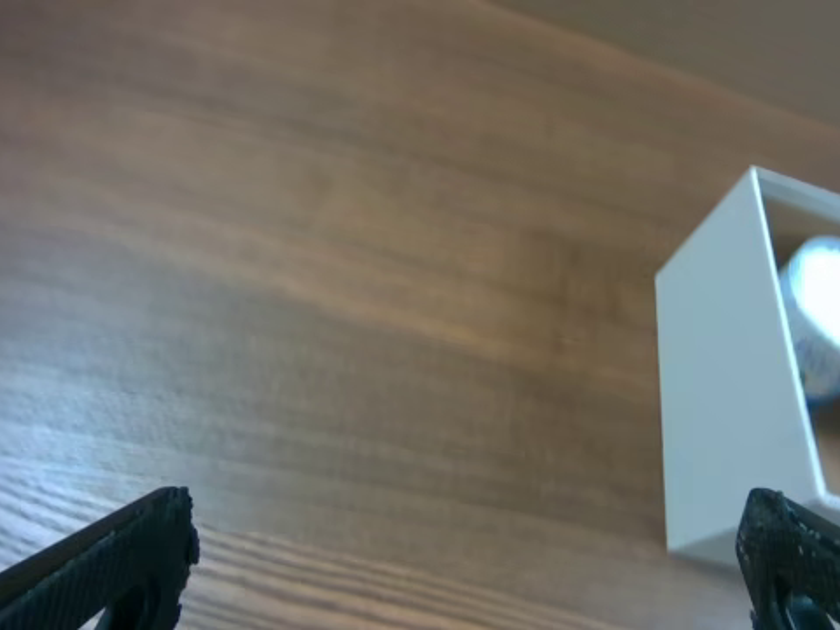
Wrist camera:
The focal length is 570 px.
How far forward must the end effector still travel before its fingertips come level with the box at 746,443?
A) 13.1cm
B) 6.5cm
A) 13.1cm
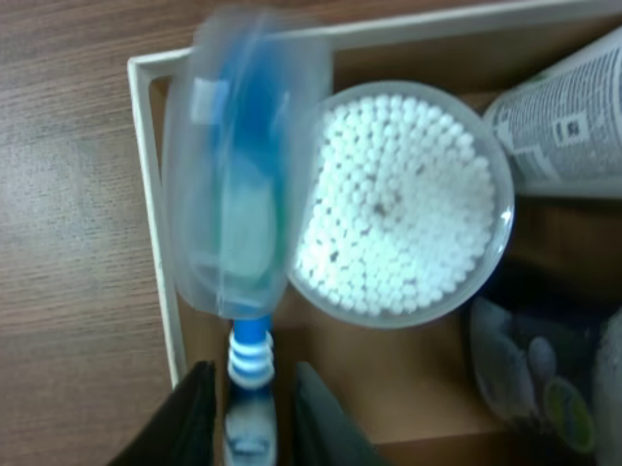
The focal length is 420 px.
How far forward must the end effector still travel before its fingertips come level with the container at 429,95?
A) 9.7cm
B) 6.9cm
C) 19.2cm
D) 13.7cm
B) 6.9cm
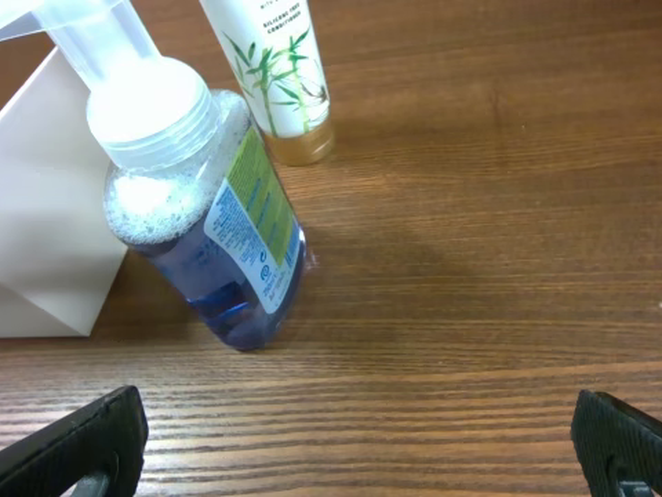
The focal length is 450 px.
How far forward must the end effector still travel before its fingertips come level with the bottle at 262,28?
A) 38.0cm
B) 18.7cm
B) 18.7cm
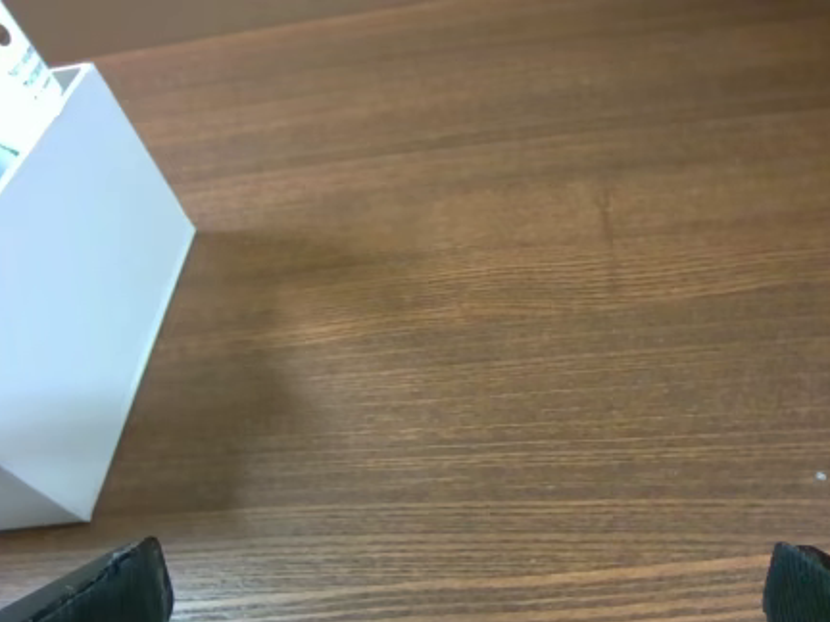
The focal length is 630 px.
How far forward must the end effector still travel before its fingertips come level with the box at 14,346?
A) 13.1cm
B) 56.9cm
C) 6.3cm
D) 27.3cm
A) 13.1cm
